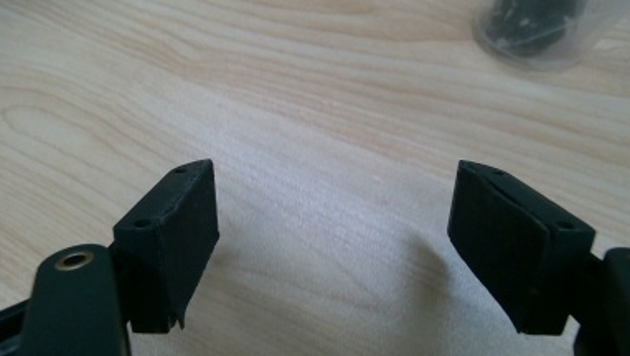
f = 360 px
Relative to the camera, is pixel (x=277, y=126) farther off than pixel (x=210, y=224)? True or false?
True
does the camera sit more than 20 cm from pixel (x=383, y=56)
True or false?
False
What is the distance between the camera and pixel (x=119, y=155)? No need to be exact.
About 12 cm
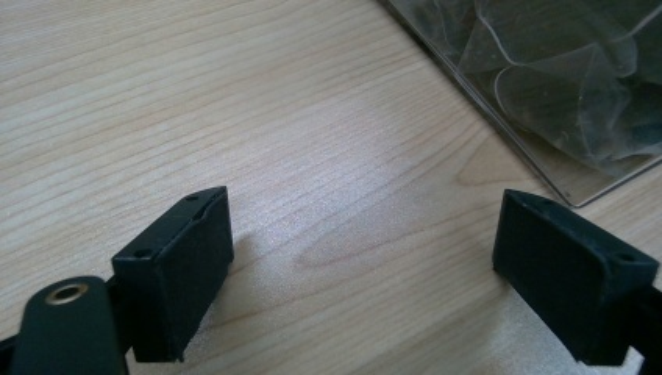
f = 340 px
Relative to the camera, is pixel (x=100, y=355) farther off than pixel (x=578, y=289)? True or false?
False
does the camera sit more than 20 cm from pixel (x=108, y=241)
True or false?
False
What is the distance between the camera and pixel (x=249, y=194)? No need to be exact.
About 14 cm
